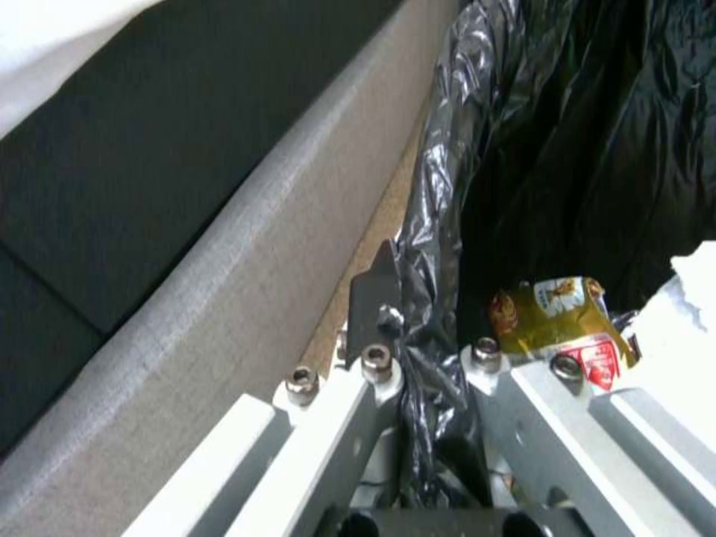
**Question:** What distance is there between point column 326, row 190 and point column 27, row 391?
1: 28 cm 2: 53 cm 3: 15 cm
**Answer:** 1

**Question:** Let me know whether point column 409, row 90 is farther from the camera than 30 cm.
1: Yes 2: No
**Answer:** 1

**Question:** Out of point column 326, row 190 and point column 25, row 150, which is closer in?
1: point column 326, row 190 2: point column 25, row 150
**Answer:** 2

